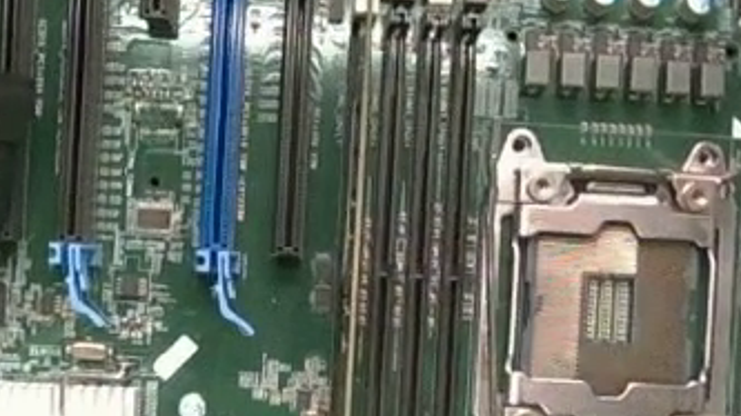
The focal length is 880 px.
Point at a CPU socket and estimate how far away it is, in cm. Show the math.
Location: (608, 261)
Opposite edges: (479, 302), (730, 311)
Apparent span = √((730 − 479)² + (311 − 302)²) = 251 px
Actual span ≈ 7.6 cm
Depth = focal length × actual span / apparent span = 880 × 7.6 / 251 = 26.6 cm
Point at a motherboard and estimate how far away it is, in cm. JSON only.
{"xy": [390, 236], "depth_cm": 25.6}
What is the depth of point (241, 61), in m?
0.255
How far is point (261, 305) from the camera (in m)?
0.259
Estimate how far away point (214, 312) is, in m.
0.259
